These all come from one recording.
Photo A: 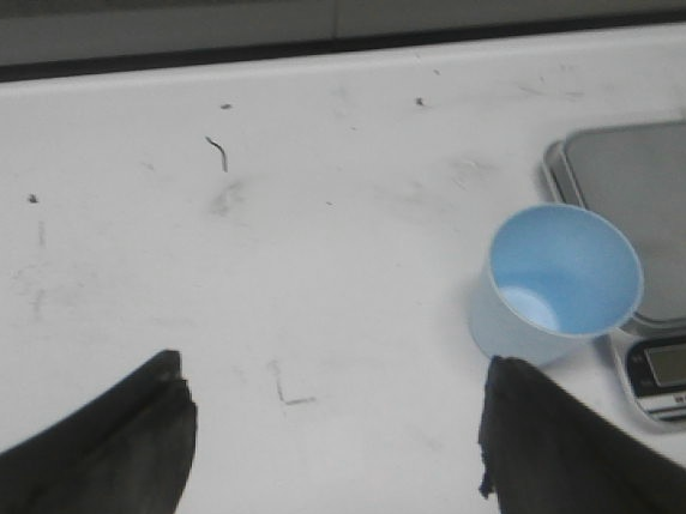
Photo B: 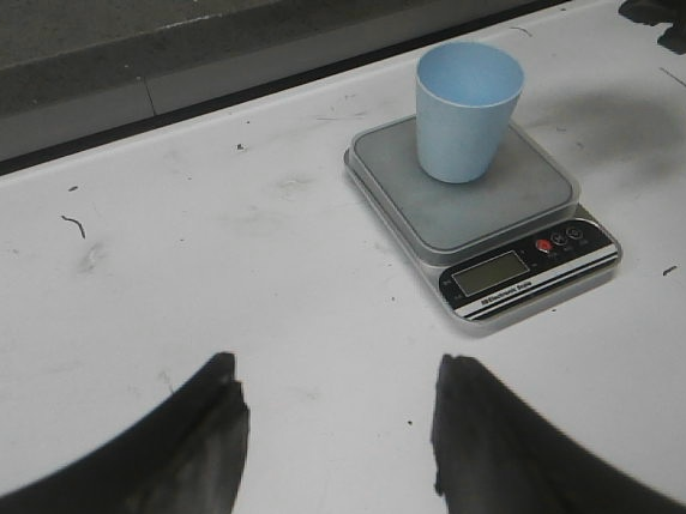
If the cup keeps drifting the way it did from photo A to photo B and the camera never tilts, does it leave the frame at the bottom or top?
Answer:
top
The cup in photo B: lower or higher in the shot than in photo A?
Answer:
higher
